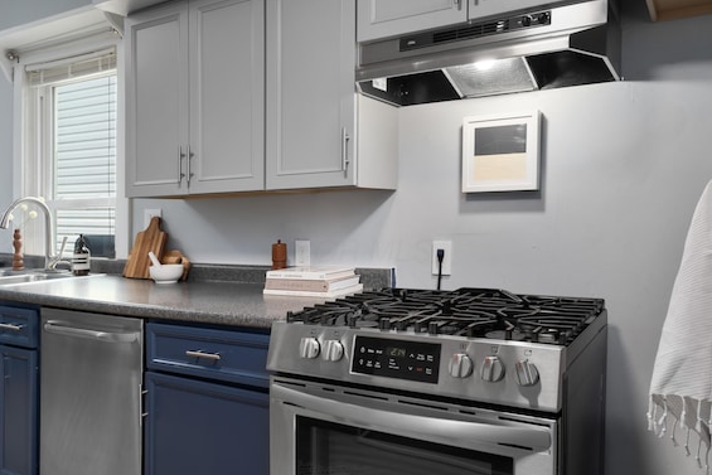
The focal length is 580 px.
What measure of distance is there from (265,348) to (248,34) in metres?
1.20

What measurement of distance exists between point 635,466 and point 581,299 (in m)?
0.53

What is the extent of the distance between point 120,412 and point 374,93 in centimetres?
138

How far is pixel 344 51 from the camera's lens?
196cm

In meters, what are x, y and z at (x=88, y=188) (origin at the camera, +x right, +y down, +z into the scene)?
(-1.49, -0.27, 3.26)

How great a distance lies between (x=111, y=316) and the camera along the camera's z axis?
6.43ft

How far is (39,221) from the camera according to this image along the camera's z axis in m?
3.46

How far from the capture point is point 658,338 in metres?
1.74

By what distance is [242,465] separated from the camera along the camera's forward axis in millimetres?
1705

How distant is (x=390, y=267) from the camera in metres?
2.23

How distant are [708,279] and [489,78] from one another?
0.98 meters

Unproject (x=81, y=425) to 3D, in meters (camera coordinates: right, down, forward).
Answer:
(-0.98, 0.67, 2.05)

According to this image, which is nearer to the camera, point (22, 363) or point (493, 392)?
point (493, 392)

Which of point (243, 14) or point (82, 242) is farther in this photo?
point (82, 242)

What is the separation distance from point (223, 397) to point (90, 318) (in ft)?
2.05

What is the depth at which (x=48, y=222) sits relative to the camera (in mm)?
3261

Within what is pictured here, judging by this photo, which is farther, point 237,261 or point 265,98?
point 237,261

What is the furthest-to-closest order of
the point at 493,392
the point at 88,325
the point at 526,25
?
the point at 88,325
the point at 526,25
the point at 493,392

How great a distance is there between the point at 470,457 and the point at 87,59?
2.90 meters

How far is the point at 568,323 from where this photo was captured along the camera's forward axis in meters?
1.38

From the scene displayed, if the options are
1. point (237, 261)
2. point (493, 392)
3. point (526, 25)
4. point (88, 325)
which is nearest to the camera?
point (493, 392)

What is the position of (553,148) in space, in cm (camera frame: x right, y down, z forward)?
(64, -29, 190)

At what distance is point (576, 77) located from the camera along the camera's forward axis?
182 cm
